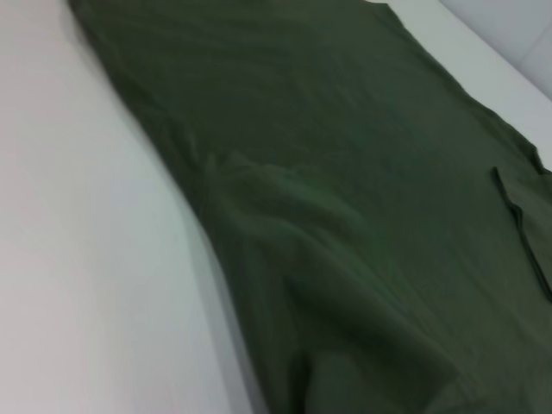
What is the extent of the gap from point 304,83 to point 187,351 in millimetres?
318

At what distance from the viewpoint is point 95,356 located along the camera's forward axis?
21.1 centimetres

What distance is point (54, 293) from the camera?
223 millimetres

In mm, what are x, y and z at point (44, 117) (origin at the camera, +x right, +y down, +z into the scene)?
(-127, -52, 298)

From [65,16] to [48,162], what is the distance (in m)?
0.16

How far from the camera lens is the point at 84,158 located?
28.9 cm

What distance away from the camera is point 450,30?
92.5 cm

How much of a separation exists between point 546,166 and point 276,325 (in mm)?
506

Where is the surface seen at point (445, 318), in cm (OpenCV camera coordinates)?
(10.8, 6.7, 32.8)

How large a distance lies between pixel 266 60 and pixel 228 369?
327 mm

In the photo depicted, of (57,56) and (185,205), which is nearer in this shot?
(185,205)

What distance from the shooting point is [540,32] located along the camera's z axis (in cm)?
91.2

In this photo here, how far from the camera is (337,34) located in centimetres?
62.8

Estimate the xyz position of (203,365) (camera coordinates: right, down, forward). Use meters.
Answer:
(-0.029, 0.068, 0.230)

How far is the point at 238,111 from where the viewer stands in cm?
39.5

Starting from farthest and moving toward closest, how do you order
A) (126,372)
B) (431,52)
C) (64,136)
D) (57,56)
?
(431,52) > (57,56) > (64,136) > (126,372)

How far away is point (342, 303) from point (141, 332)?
11.1cm

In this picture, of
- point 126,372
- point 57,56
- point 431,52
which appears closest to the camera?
point 126,372

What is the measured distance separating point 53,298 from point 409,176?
12.29 inches

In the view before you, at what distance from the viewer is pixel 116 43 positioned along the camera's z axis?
387 mm

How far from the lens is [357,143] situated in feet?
1.46
